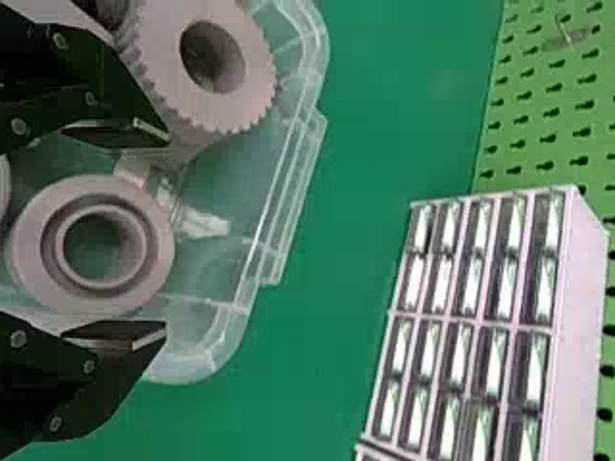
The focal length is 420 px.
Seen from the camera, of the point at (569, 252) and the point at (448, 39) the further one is the point at (448, 39).
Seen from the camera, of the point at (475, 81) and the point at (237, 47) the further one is the point at (475, 81).
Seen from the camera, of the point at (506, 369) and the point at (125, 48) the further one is the point at (506, 369).
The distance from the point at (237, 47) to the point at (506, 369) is 15.5 inches.
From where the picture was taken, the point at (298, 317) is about 18.5 inches away.
